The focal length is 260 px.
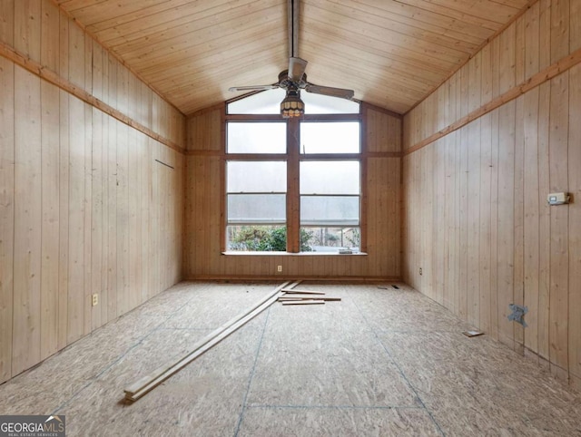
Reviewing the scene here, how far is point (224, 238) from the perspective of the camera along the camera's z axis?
4.94 metres

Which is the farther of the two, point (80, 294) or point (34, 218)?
point (80, 294)

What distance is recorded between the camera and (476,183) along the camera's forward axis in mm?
2908

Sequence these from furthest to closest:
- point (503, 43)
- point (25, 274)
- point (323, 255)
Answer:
point (323, 255), point (503, 43), point (25, 274)

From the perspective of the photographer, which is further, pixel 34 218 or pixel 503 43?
pixel 503 43

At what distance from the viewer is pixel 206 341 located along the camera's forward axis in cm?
251

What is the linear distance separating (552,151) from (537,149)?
0.14 metres

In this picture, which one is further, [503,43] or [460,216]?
[460,216]

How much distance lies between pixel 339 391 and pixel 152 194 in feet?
11.6

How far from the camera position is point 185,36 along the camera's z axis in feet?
9.87

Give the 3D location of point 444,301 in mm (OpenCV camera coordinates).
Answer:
(2102, 1134, 3498)

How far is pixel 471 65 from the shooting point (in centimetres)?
296

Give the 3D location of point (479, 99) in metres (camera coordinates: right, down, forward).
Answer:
(2.11, -1.33, 2.85)

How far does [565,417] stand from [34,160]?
4216 millimetres

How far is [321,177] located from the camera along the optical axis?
198 inches

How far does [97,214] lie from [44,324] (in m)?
1.11

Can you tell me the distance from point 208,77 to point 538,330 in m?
4.94

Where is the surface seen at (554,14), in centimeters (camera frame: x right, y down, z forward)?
(209, -163, 203)

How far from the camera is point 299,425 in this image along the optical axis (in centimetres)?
153

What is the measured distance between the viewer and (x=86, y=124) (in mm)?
2623

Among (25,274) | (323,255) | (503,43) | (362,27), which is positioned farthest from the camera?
(323,255)

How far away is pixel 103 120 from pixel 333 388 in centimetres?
348

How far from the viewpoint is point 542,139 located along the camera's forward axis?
213cm
